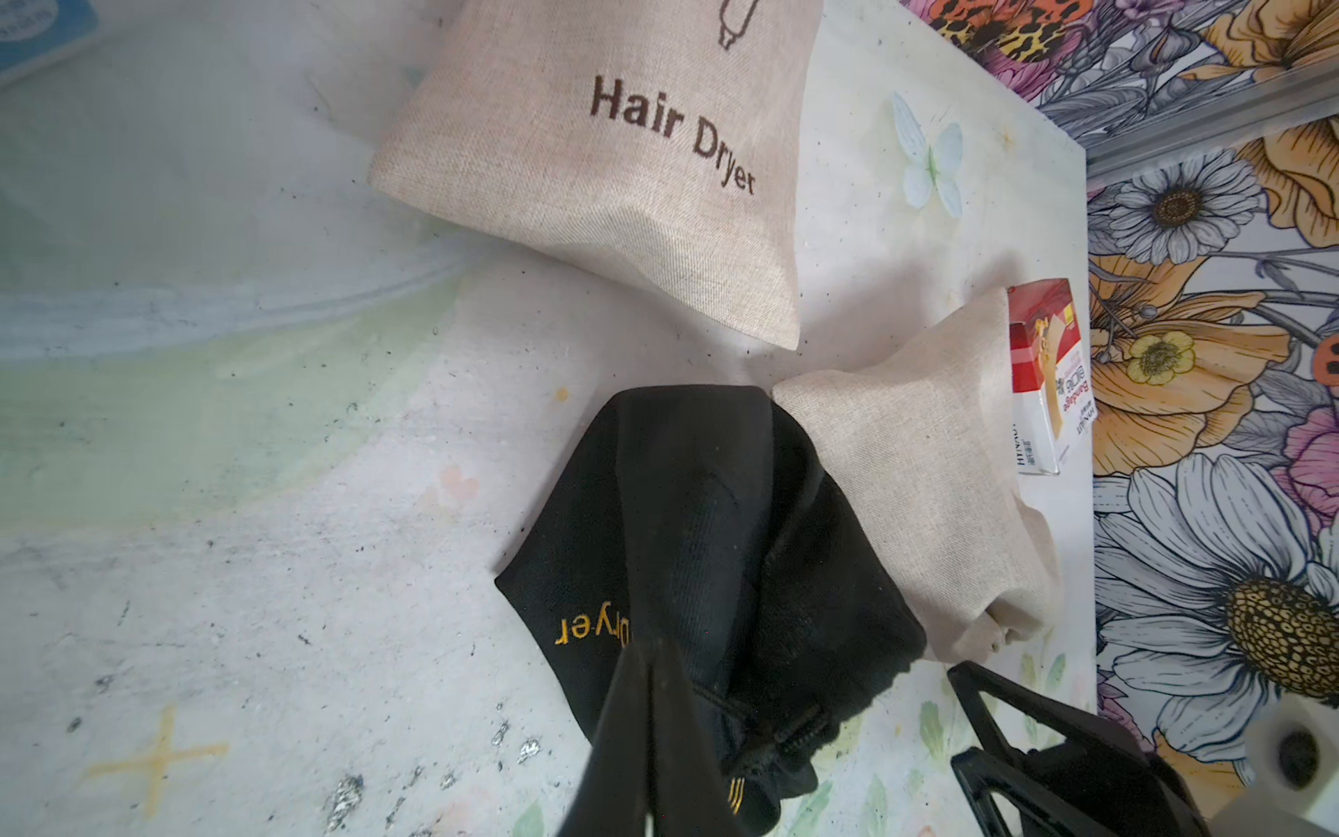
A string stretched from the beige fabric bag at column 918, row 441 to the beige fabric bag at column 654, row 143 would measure 7.9 in.
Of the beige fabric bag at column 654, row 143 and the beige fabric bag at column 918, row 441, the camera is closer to the beige fabric bag at column 654, row 143.
